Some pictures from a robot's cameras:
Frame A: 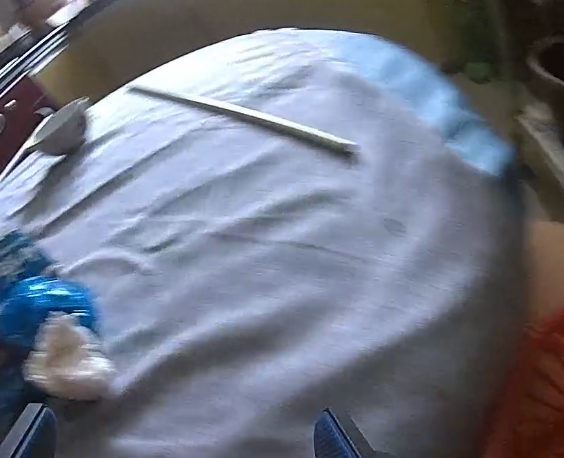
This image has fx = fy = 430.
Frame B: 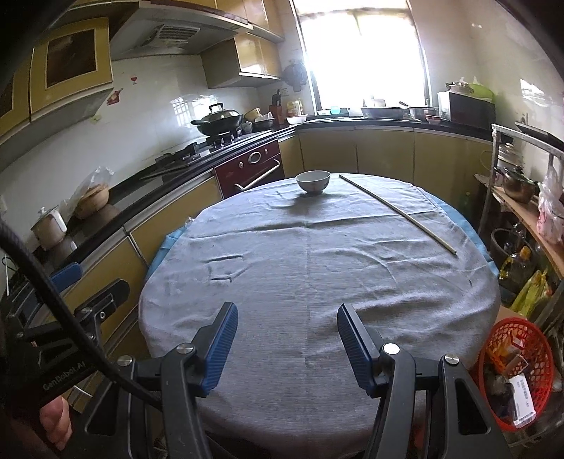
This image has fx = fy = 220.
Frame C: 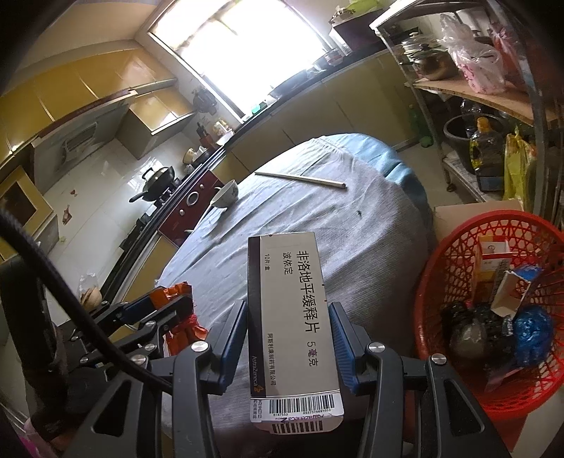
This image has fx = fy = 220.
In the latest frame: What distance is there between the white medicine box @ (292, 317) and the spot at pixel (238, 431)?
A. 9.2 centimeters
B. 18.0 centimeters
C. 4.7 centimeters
B. 18.0 centimeters

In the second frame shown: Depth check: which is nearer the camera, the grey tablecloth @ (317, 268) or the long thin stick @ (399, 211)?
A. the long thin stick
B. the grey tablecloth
B. the grey tablecloth

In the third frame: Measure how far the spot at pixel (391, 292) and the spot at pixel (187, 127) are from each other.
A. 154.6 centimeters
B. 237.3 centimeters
B. 237.3 centimeters

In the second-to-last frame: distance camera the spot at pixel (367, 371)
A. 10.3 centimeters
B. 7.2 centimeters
B. 7.2 centimeters

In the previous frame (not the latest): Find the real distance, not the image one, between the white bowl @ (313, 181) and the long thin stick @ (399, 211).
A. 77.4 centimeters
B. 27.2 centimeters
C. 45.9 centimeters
B. 27.2 centimeters

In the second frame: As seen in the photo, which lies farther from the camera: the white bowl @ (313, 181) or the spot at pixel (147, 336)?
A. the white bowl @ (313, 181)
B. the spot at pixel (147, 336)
A. the white bowl @ (313, 181)

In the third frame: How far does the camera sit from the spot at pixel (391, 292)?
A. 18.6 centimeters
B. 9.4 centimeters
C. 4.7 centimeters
A. 18.6 centimeters

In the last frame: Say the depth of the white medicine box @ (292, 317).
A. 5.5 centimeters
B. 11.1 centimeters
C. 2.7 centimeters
B. 11.1 centimeters

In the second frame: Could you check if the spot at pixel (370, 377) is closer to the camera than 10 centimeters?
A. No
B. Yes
B. Yes

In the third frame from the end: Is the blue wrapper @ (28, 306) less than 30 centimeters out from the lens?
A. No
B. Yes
B. Yes

